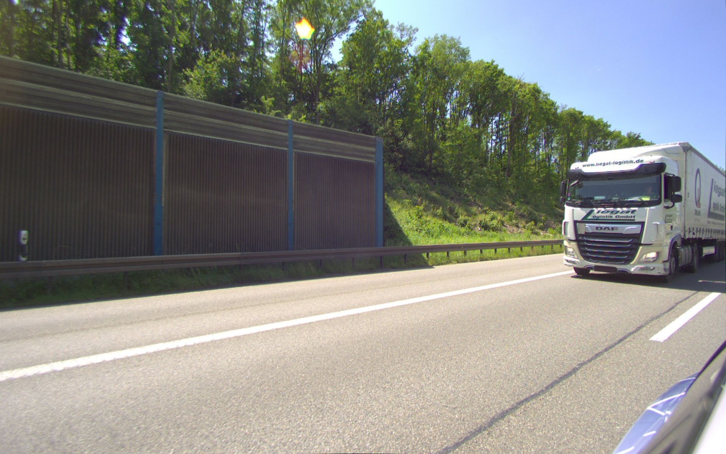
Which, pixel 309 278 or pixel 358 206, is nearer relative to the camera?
pixel 309 278

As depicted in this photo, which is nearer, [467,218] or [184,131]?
[184,131]

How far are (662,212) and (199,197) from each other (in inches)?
487

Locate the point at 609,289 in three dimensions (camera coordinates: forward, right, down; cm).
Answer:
(886, 593, 152)

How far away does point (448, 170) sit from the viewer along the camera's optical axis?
210 ft

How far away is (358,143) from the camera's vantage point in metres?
14.4

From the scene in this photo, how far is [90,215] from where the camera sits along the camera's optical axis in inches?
353

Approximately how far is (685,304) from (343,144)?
34.8 ft

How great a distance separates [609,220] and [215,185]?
1129cm

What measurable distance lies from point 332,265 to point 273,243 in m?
2.02

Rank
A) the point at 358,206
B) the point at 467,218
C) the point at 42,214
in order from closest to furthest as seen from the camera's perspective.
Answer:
1. the point at 42,214
2. the point at 358,206
3. the point at 467,218

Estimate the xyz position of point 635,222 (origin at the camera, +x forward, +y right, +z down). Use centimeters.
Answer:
(1007, 744, 0)

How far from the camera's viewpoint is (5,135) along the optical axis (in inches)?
316

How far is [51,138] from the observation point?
28.0 feet

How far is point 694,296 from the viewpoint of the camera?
8.12 m

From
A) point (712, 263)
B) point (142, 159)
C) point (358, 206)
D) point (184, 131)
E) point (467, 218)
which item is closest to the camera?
point (142, 159)

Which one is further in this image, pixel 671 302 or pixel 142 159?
pixel 142 159

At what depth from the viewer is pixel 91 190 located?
353 inches

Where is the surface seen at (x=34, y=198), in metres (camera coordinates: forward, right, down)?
(8.33, -7.18, -0.51)

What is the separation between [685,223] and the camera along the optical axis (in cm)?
1119

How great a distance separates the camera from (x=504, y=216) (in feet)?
142

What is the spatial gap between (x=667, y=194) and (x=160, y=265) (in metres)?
13.6

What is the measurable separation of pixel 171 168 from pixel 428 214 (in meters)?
25.6
